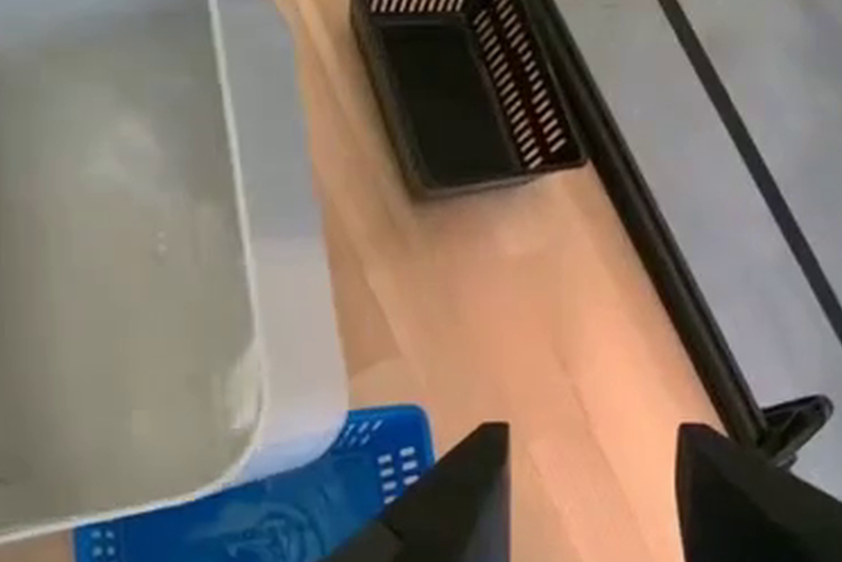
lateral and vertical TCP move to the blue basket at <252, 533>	left: 13.8 cm and down: 15.5 cm
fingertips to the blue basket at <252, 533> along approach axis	20.6 cm
